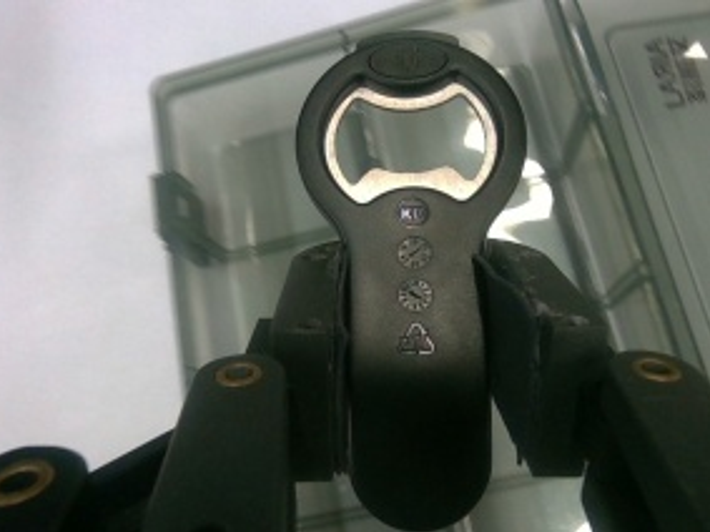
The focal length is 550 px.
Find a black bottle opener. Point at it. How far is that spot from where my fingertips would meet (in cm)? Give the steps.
Where the fingertips would meet: at (418, 332), depth ≈ 11.2 cm
Black bottle opener: at (410, 219), depth ≈ 9.2 cm
Forward = object depth - fingertip depth = 9.2 - 11.2 = -2.0 cm
Right of the fingertips ≈ -0.3 cm
Down from the fingertips ≈ -2.0 cm
Straight-line distance = √(forward² + right² + down²) = √((-2.0)² + (-0.3)² + (-2.0)²) = 2.8 cm
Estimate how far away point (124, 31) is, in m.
0.240
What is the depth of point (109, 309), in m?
0.210
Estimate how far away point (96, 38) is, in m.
0.241
